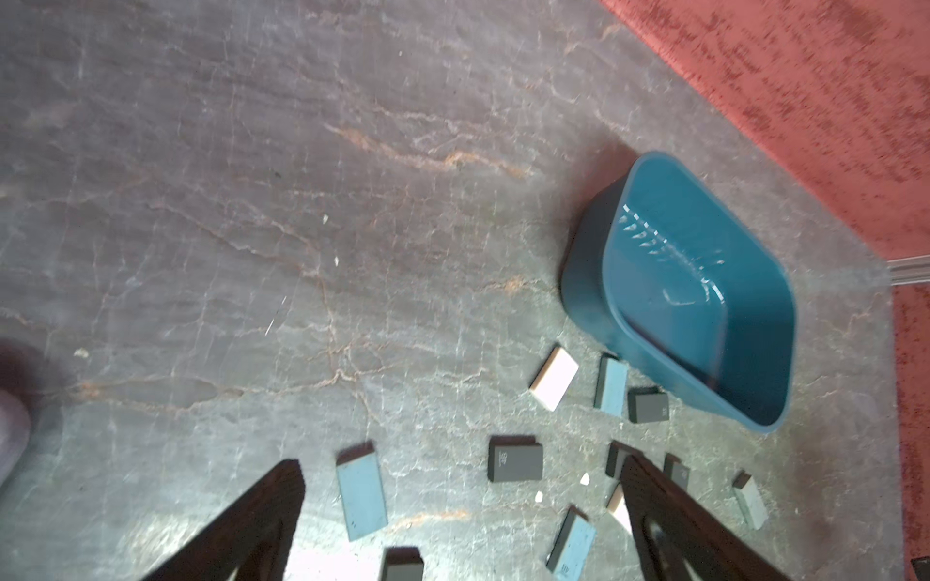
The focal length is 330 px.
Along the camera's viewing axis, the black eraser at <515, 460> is 25 centimeters out.
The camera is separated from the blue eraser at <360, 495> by 21 centimeters.
